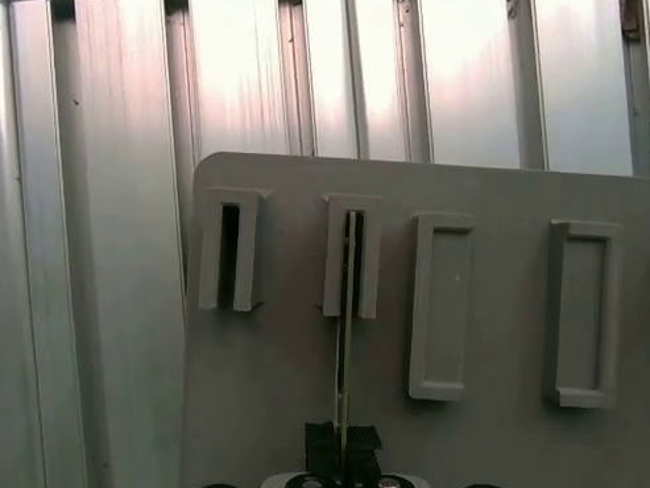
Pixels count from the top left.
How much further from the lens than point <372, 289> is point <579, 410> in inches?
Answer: 1.0
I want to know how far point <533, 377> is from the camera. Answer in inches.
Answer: 6.9
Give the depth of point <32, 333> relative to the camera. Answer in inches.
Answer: 7.0
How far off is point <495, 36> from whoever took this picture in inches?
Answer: 7.2
